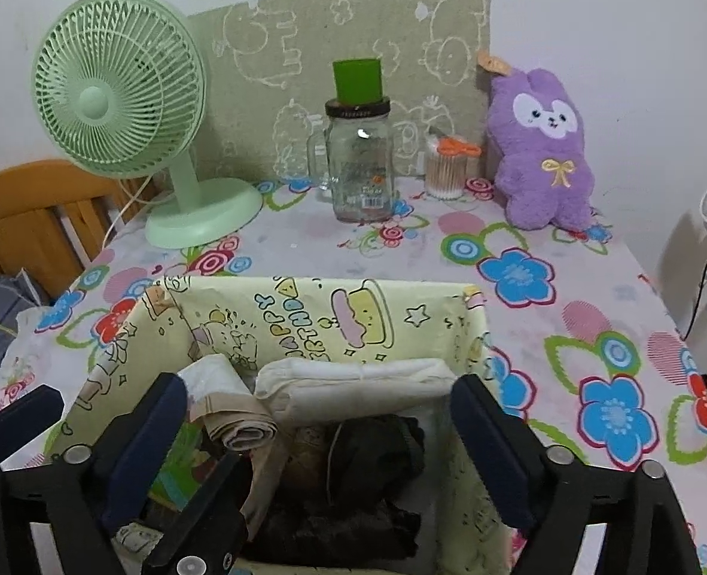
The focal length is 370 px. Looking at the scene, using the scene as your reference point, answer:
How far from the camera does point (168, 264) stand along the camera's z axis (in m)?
0.40

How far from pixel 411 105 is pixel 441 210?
16.2cm

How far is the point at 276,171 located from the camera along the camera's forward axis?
0.55 m

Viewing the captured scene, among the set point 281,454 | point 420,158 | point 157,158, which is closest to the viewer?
point 281,454

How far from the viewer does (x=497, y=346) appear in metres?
0.28

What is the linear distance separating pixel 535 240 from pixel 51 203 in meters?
0.86

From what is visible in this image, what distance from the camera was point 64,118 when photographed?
27.0 cm

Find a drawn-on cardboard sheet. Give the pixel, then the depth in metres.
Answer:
[296, 48], 0.424 metres

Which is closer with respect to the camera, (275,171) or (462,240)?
(462,240)

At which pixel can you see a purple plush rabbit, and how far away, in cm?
(542, 151), 37.0 cm

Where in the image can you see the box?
(320, 310)

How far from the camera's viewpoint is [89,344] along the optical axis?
0.30 m

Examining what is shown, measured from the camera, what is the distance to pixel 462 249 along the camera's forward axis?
1.253ft

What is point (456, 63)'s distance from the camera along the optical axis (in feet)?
1.38

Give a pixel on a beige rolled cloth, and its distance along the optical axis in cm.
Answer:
[240, 421], 14.6 cm

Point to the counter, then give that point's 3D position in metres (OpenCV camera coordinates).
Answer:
[590, 299], at (0.235, 0.013, 0.309)

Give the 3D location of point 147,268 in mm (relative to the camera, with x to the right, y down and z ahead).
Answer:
(-247, -21, 394)

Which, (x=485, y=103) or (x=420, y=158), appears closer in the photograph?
(x=485, y=103)

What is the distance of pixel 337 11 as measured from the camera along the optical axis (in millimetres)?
387

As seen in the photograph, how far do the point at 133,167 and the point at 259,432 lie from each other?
333 mm

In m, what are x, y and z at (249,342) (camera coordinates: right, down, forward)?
(-0.066, 0.035, 0.227)

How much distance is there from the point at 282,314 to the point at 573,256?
33.1cm

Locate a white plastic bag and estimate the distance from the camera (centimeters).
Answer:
(214,376), 18.9 centimeters
